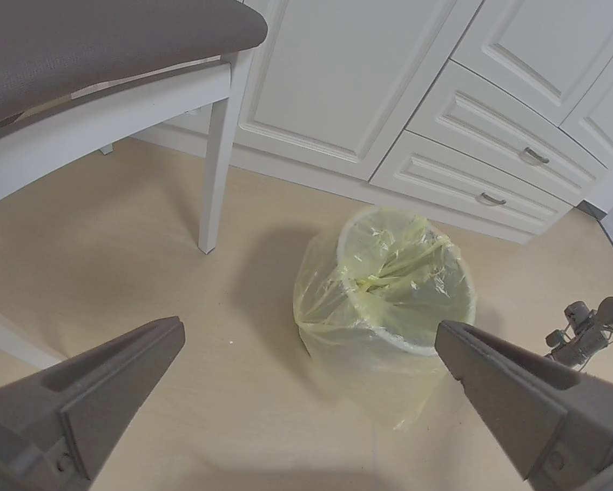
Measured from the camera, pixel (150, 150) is 62.2 centimeters away.
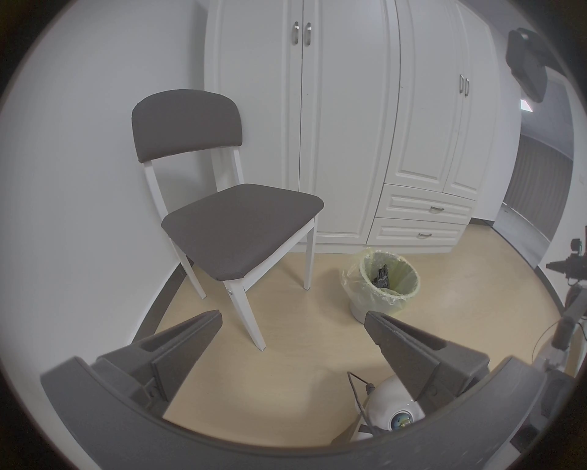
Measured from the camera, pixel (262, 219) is 37.0 centimeters away.
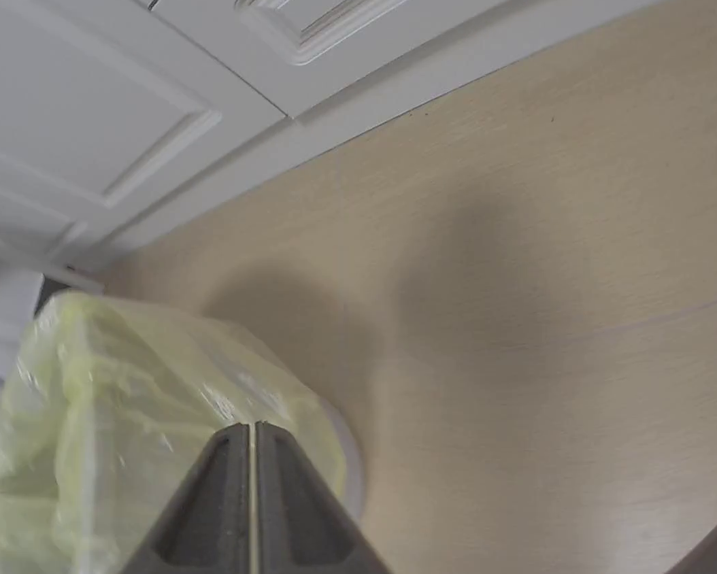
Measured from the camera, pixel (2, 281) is 65.1 centimeters away.
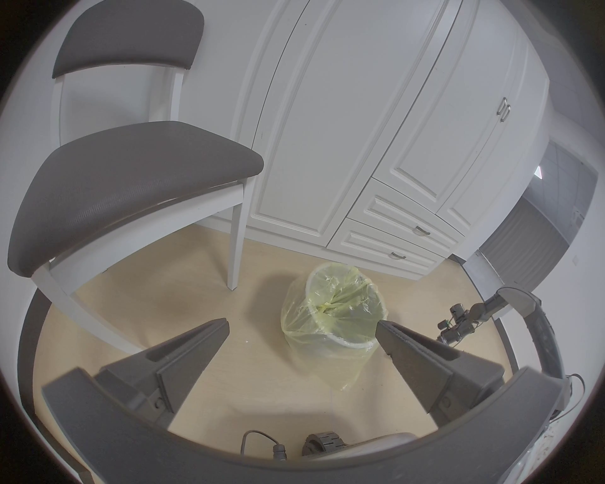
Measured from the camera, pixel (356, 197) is 57.2 centimeters away.
